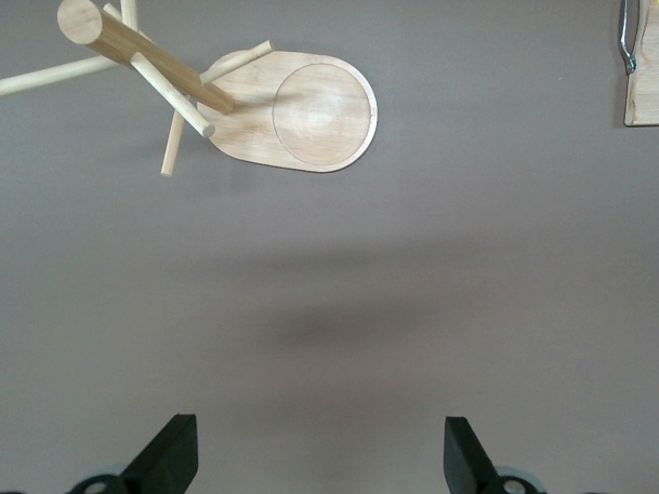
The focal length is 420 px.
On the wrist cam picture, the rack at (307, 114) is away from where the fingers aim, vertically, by 21.2 centimeters up.
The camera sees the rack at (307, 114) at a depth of 50.2 centimeters.
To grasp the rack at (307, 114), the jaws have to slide left.
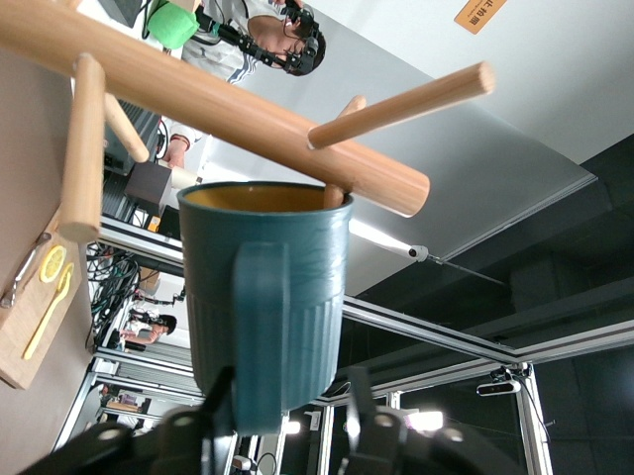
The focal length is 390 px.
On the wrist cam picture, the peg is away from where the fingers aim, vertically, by 11.3 centimeters up.
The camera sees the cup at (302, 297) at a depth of 14.7 centimeters.
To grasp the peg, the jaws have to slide right.
